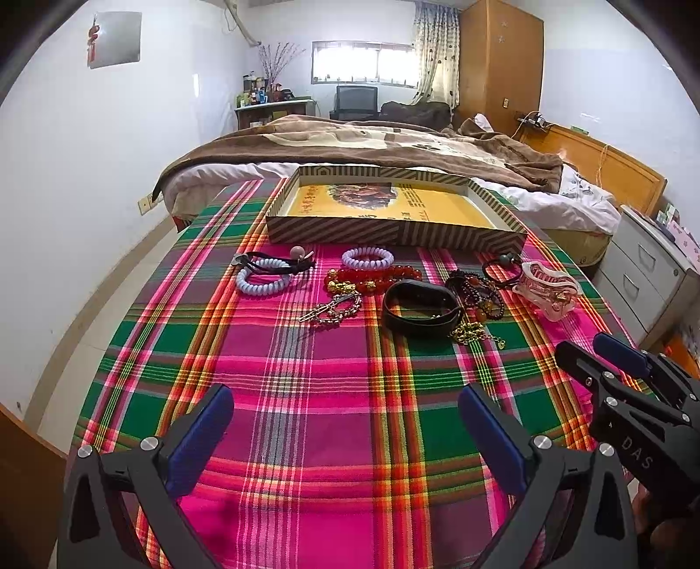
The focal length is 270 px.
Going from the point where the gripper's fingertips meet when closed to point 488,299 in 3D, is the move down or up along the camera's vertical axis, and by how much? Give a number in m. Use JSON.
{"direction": "up", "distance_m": 0.041}

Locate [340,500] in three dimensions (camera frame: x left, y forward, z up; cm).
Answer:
(0.3, 11.8, -10.5)

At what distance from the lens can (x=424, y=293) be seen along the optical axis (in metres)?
0.22

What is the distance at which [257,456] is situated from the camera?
5.26 inches

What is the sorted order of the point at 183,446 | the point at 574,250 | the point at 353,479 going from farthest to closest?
1. the point at 574,250
2. the point at 353,479
3. the point at 183,446

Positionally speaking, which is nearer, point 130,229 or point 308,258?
point 308,258

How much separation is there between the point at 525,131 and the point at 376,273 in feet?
7.93

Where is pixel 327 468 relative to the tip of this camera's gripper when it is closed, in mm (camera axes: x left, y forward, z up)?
(11, 1, -56)

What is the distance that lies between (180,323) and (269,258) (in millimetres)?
113

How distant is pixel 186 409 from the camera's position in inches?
5.91

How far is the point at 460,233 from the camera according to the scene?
0.933 feet

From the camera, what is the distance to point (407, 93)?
2.14 m

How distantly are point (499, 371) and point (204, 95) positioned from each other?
8.085ft

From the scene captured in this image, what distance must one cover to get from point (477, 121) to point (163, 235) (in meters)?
2.46

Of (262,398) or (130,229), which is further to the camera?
(130,229)

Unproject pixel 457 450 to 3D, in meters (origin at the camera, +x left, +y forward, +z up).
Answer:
(-0.068, 0.138, -0.088)

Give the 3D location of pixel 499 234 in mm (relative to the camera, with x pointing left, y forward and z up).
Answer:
(-185, 281, 87)

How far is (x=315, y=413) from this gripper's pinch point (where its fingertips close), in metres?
0.05

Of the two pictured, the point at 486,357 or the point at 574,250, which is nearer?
the point at 486,357

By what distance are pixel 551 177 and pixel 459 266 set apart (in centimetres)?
120.1

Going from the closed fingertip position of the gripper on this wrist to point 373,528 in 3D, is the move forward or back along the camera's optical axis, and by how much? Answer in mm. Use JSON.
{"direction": "back", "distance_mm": 25}

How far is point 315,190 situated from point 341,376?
13.99 inches

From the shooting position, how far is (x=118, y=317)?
0.88 m

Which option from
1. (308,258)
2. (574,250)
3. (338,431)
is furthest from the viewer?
(574,250)

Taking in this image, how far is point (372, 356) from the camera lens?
19.1 centimetres

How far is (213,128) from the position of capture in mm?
1690

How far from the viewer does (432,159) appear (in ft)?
2.96
